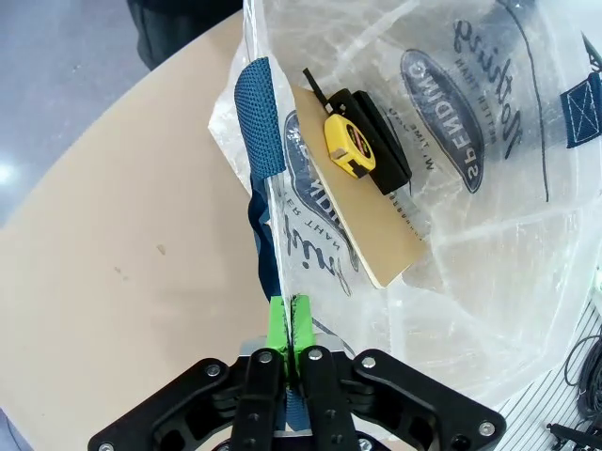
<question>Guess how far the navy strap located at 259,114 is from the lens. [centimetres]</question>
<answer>13.7</answer>
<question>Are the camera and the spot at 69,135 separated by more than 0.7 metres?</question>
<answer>yes</answer>
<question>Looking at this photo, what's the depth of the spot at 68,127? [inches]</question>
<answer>49.4</answer>
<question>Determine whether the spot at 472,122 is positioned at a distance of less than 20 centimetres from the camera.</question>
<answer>no</answer>
